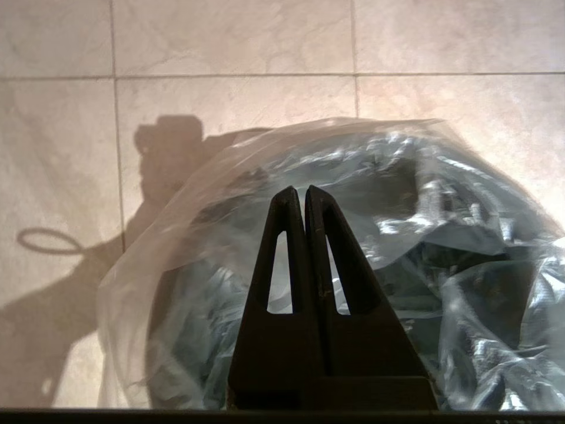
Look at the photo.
### Please report the distance between the lens and the spot at pixel (x=492, y=27). Use cm. Leave out the unit.
54.7

### Estimate depth: the spot at pixel (x=273, y=88). Use cm. Leave out the unit.
50.6

### How far away from the viewer does the spot at pixel (x=151, y=123) sit (cm)? Leave out the unit.
49.1

### How far off is the spot at pixel (x=542, y=127) from whoever took this picture (cm)? Leave out the unit.
56.2

### The spot at pixel (x=105, y=147): more than 90 cm from the lens or not?
no

